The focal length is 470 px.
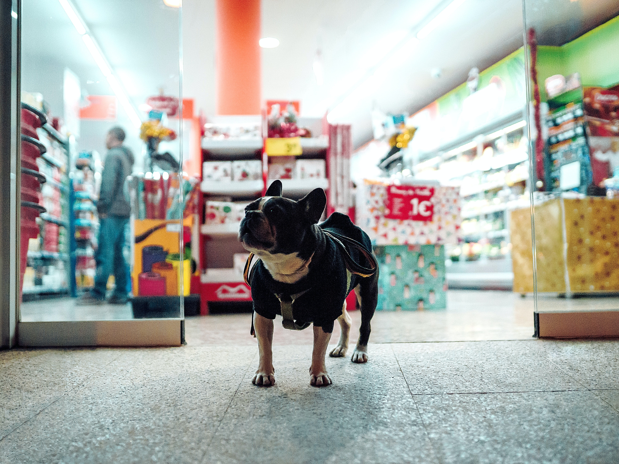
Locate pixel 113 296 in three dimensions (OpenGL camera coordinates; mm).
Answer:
(-1508, -499, -3638)

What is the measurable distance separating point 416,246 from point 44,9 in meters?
2.96

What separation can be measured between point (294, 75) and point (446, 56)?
2400 millimetres

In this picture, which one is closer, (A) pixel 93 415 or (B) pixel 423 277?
(A) pixel 93 415

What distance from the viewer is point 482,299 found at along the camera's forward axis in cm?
504

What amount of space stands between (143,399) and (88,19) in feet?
8.49

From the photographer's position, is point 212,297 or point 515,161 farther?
point 515,161

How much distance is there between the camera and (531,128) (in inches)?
96.7

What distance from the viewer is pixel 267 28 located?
607 centimetres

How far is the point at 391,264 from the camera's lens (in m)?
3.78

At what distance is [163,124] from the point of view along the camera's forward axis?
12.3 feet

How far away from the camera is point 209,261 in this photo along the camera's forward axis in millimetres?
4431

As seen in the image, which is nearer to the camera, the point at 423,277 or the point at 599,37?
the point at 599,37

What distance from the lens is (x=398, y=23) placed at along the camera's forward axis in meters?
6.03

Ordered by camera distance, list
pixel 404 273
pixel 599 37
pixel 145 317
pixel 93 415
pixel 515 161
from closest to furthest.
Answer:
pixel 93 415 → pixel 145 317 → pixel 599 37 → pixel 404 273 → pixel 515 161

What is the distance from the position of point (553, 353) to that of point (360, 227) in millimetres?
2059

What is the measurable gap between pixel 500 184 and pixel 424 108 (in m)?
2.56

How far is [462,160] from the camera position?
786 cm

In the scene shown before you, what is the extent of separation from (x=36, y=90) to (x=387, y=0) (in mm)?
4219

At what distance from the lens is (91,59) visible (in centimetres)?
433

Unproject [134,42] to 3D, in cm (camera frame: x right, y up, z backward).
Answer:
(-122, 133, -330)

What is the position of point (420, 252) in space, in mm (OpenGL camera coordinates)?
(920, -167, -3836)

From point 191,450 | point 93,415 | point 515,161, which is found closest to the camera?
point 191,450
